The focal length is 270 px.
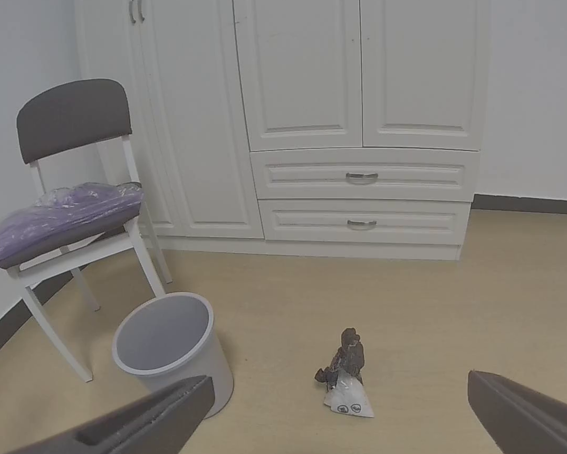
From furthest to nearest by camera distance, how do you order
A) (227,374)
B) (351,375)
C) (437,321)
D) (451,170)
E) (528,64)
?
(528,64) > (451,170) > (437,321) > (227,374) > (351,375)

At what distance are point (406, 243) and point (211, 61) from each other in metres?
0.964

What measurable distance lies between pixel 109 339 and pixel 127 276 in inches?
15.46

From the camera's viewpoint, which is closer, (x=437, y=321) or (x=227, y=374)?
(x=227, y=374)

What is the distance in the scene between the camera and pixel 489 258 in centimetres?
92.0

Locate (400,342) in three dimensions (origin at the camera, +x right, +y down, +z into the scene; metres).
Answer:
(0.315, 0.320, 0.672)

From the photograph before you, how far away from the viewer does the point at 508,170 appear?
46.00 inches

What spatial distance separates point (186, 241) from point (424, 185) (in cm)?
105.9

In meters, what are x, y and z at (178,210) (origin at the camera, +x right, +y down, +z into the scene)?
(-0.471, -0.073, 1.212)

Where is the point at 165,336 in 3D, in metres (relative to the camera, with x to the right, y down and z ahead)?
(-0.306, 0.269, 0.652)

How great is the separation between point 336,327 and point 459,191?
0.616 meters

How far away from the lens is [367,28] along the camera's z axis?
68.8 centimetres

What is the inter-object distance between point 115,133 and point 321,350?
3.052 ft

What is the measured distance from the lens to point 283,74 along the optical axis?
2.715 feet

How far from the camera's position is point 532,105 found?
97.6 centimetres

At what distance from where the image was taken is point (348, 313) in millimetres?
812

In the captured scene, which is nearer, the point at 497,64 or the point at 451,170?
the point at 451,170

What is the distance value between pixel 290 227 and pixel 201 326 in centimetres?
55.3

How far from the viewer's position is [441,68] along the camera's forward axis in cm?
67.0

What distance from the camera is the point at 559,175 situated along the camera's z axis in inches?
41.36

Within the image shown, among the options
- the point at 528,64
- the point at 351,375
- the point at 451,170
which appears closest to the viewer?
the point at 351,375

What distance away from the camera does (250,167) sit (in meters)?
1.014
